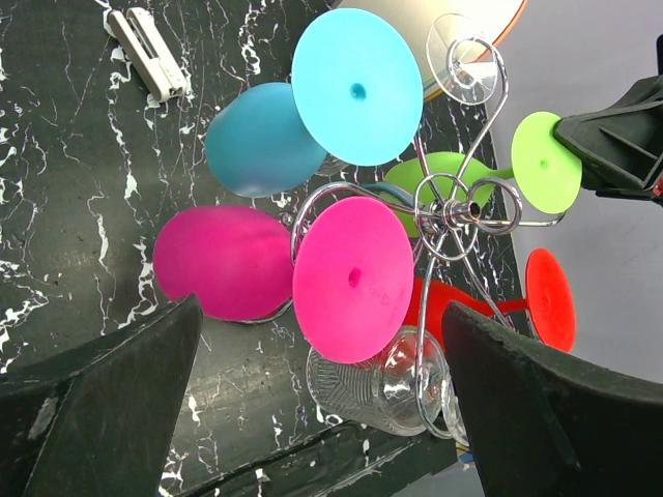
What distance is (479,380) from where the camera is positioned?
112 mm

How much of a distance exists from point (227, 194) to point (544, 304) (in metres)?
0.38

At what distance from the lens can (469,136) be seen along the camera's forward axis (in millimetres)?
819

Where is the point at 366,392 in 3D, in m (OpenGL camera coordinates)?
(0.025, -0.085, -0.243)

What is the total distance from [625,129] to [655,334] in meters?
0.57

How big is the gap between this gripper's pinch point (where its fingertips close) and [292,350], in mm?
405

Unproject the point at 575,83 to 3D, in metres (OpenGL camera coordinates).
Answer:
(0.476, 0.318, -0.759)

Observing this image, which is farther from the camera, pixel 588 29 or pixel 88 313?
pixel 588 29

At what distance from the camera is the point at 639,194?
31.1 cm

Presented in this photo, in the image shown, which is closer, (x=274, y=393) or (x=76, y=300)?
(x=76, y=300)

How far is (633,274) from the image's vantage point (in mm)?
713

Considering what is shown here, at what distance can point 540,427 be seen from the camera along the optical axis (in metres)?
0.08

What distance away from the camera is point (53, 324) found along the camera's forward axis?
1.298 ft

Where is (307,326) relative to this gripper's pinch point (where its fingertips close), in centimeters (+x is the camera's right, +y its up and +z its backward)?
(-0.5, -1.2, -1.8)

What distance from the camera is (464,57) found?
260 millimetres

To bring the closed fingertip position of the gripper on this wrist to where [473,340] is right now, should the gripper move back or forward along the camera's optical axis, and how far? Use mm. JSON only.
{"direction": "back", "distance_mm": 33}

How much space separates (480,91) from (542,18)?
728mm

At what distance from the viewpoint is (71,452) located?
0.244 feet

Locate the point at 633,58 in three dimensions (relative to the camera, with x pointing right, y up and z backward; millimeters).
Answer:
(524, 327, -679)

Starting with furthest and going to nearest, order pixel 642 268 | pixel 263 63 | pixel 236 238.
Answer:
1. pixel 642 268
2. pixel 263 63
3. pixel 236 238

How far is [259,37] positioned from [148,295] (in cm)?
38.9

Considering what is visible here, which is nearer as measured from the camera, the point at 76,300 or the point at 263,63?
the point at 76,300

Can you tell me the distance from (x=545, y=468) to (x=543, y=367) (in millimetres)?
19

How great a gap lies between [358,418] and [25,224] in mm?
368

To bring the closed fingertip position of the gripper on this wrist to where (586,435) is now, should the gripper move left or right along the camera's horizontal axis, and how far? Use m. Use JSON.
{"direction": "right", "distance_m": 0.045}

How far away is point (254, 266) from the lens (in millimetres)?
226

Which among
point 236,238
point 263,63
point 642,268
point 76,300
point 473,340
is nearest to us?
point 473,340
